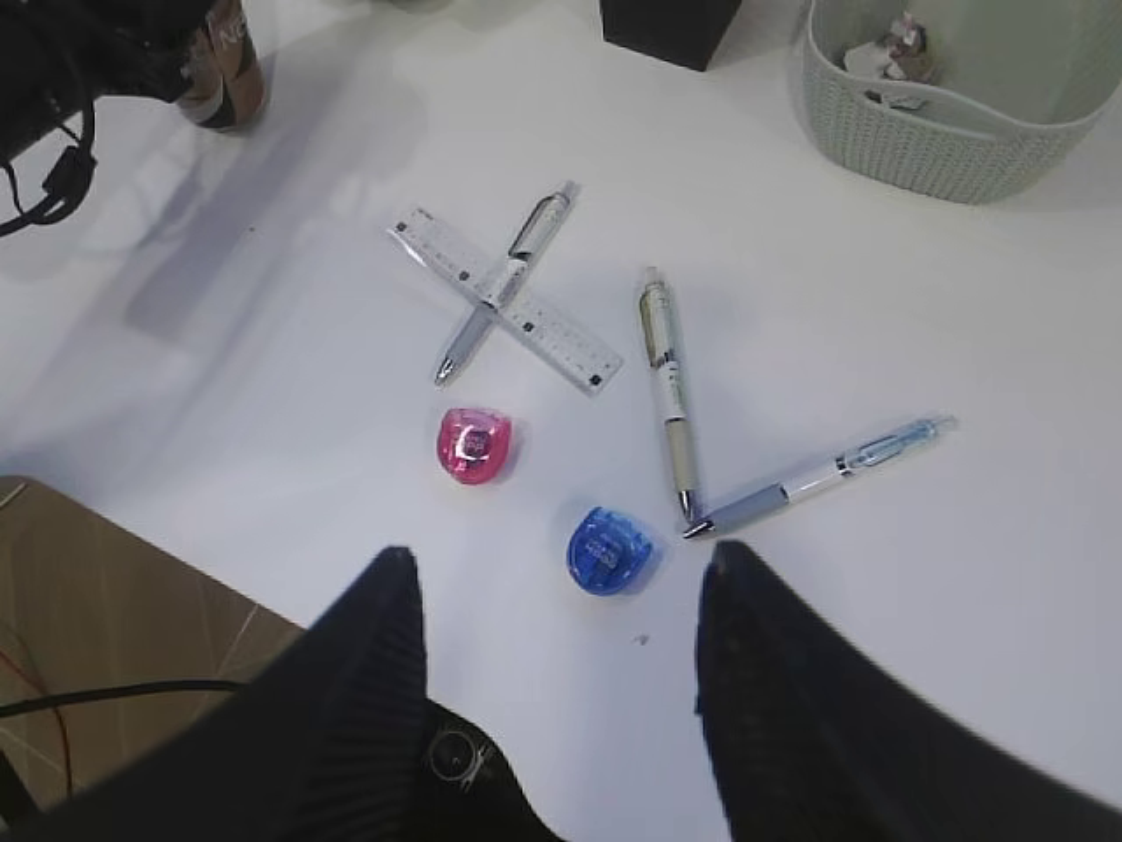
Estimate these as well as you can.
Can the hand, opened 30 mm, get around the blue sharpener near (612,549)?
No.

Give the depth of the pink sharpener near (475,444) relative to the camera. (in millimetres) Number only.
460

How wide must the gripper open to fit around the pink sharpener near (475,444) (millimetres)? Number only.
41

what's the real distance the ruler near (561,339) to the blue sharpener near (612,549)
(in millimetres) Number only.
128

